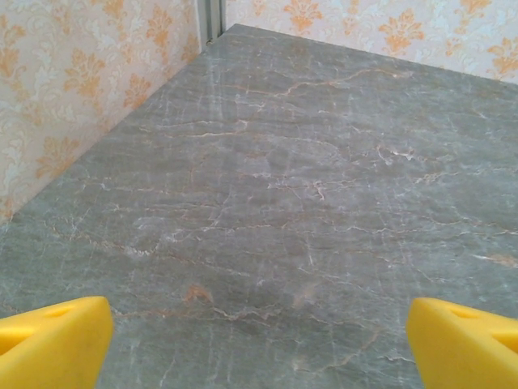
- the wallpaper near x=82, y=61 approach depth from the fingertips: 29 centimeters
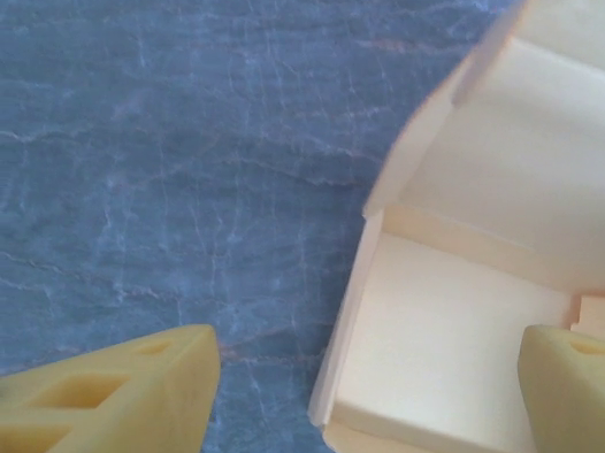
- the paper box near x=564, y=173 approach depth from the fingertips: 8 centimeters
